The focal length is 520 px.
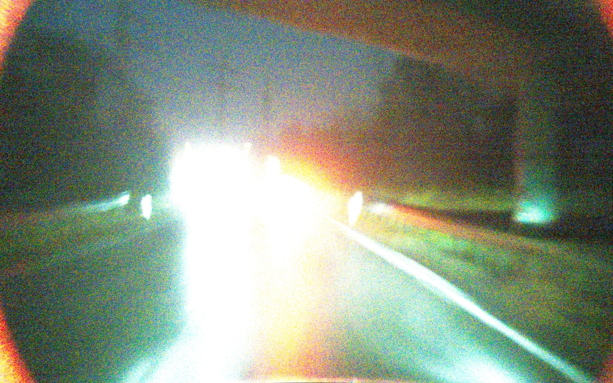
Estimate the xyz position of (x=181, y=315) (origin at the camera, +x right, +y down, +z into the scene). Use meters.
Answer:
(-1.60, 1.49, 6.35)

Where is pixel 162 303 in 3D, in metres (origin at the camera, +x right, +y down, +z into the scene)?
(-1.98, 1.46, 6.86)

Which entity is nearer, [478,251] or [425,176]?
[478,251]

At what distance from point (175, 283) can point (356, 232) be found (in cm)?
995

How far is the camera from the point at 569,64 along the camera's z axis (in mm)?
13323

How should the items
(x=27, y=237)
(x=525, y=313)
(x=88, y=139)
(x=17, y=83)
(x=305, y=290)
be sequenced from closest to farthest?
(x=525, y=313)
(x=305, y=290)
(x=27, y=237)
(x=88, y=139)
(x=17, y=83)

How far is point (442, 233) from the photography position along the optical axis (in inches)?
685

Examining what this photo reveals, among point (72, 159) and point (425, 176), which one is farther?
point (425, 176)

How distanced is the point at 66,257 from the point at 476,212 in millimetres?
15409

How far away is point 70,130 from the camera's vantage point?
25757 mm

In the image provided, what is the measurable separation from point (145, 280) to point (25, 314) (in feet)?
7.51

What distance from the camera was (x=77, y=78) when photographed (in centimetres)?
2431

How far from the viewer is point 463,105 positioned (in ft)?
88.4

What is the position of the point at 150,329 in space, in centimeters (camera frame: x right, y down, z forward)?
(-176, 146, 561)

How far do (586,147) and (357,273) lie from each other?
709 inches

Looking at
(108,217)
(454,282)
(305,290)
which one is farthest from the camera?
(108,217)

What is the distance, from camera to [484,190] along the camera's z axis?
23308mm

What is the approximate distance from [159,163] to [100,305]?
46863 millimetres

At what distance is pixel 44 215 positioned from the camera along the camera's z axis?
63.0ft

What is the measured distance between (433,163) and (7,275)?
22891mm

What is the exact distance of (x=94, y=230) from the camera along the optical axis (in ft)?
54.9

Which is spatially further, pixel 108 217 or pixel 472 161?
pixel 472 161

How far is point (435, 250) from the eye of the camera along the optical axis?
13.6 metres
